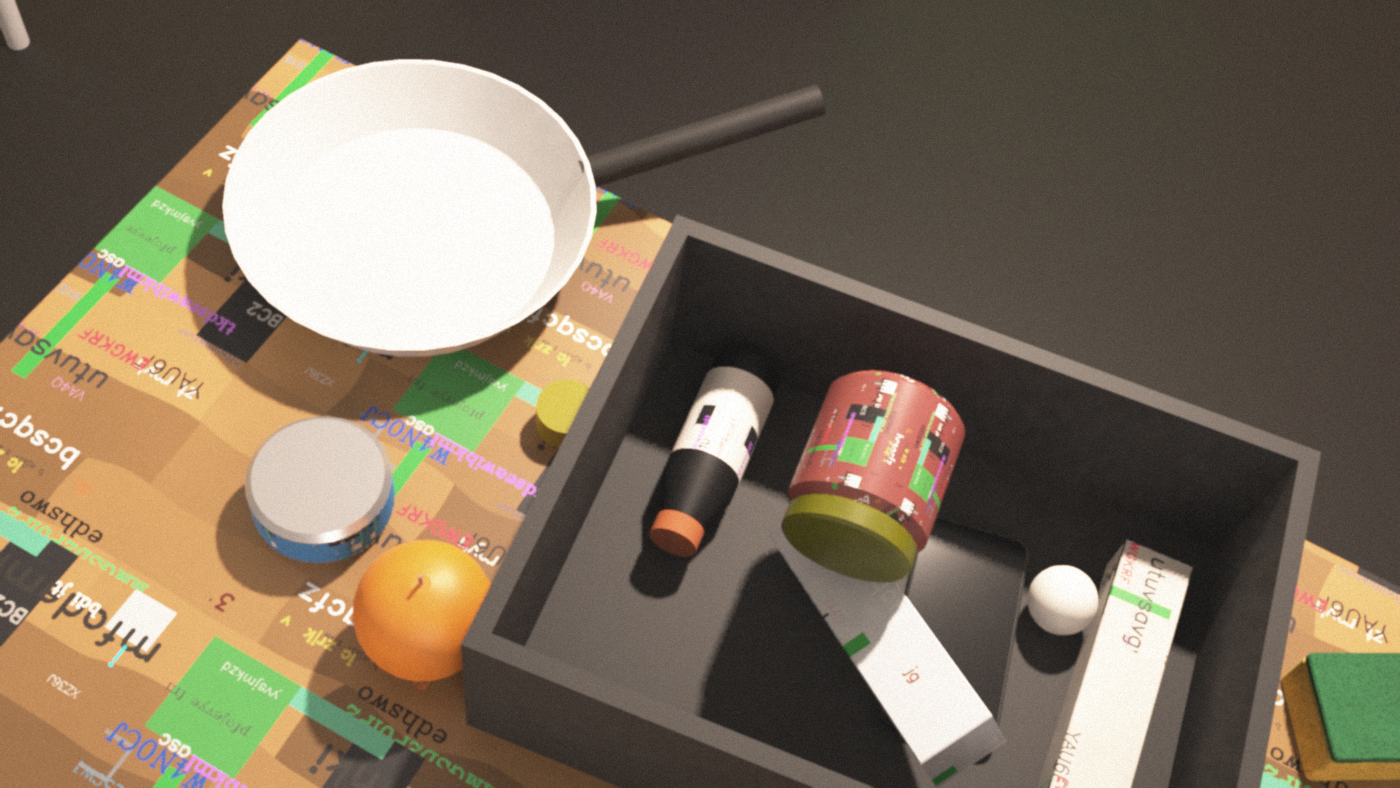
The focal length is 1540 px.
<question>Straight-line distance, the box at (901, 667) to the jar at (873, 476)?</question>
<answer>10.7 centimetres.</answer>
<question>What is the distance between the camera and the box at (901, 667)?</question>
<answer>83.5 centimetres.</answer>
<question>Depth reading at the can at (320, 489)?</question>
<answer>90.2 centimetres.</answer>
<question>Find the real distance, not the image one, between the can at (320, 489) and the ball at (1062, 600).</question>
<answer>44.1 centimetres.</answer>
